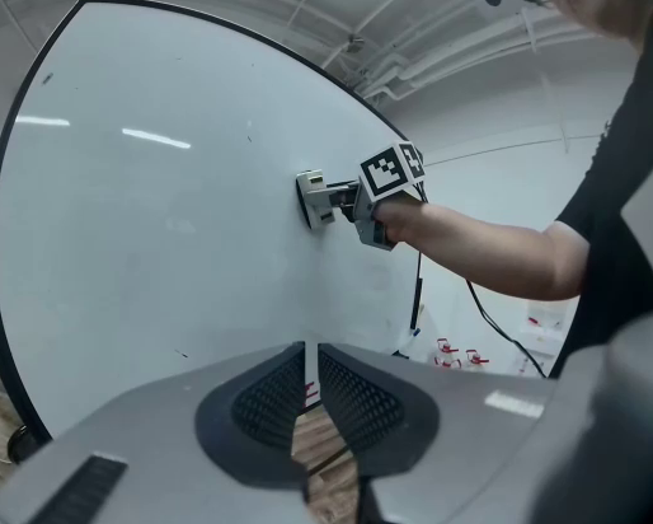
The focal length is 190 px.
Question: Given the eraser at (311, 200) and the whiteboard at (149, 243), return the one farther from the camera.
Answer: the eraser

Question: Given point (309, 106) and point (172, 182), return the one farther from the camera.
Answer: point (309, 106)

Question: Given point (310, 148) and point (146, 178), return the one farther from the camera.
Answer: point (310, 148)

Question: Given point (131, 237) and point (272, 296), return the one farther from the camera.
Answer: point (272, 296)

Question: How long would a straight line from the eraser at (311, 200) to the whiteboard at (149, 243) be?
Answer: 11 inches

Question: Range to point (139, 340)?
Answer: 8 inches

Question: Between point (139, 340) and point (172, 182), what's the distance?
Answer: 10 inches

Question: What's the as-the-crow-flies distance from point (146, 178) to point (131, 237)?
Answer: 3 inches

